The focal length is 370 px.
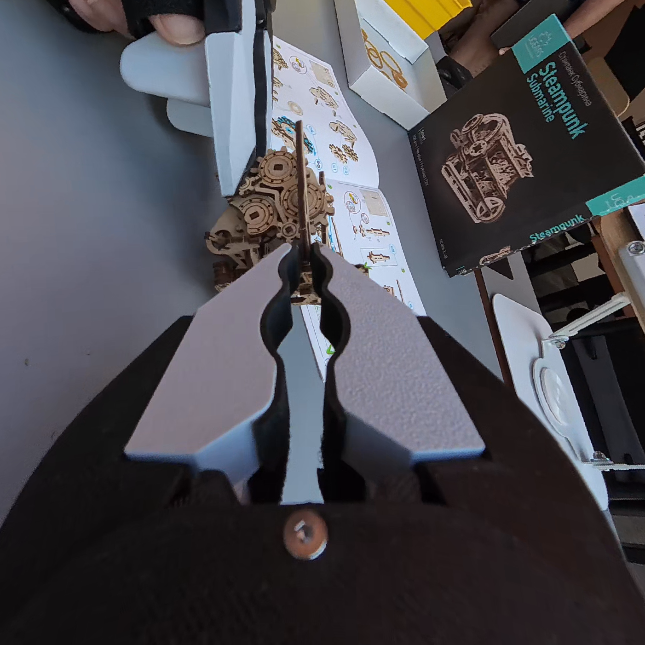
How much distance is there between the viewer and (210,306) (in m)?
0.10

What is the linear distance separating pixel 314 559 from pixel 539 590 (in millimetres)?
28

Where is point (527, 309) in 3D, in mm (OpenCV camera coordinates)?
(264, -22, 489)

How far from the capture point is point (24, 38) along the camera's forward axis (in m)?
0.16

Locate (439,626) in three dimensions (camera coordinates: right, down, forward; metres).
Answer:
(0.013, 0.034, 0.048)

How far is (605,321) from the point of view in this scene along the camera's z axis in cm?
129.0

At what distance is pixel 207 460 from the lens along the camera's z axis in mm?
67

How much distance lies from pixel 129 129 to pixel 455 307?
1.028ft

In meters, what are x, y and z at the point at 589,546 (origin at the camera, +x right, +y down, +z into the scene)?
(0.037, 0.031, 0.058)

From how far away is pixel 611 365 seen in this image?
3.854 ft

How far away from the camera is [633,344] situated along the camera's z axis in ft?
3.70

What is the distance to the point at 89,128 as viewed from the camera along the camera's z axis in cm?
17.3

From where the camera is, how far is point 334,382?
80 mm

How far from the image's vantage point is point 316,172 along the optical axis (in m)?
0.28
